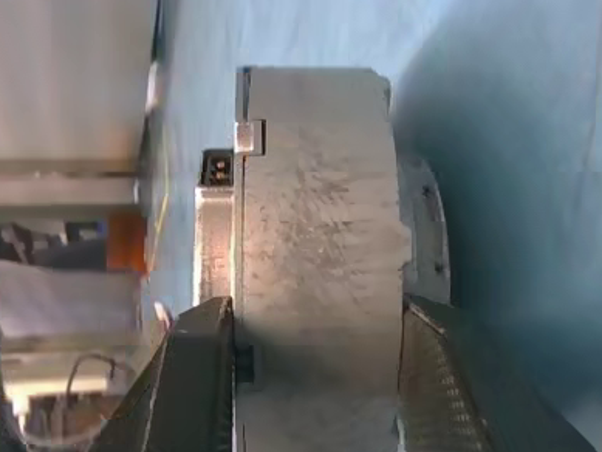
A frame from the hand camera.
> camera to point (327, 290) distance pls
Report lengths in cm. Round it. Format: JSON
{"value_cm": 9}
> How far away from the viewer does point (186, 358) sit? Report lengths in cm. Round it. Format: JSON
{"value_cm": 7}
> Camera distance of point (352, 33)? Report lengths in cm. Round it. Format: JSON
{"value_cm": 19}
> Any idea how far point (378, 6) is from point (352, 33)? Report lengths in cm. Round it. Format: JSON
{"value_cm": 2}
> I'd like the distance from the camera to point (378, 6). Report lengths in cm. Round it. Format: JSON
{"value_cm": 17}
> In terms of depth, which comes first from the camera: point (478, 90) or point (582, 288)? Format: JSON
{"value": "point (582, 288)"}
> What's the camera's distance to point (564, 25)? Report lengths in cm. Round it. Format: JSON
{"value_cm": 10}
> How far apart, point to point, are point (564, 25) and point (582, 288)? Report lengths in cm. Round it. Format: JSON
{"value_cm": 4}
